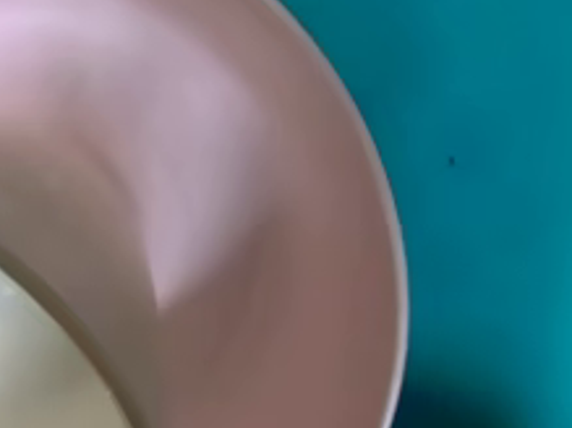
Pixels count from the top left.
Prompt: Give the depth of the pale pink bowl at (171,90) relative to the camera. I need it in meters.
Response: about 0.143 m

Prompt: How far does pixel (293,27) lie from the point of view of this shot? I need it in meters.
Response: about 0.139 m

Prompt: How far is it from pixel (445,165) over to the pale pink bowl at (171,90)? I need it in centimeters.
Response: about 5.3 cm

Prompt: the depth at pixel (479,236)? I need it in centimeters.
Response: about 16.4 cm

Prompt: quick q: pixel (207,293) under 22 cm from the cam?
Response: yes

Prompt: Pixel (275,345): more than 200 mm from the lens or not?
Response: no

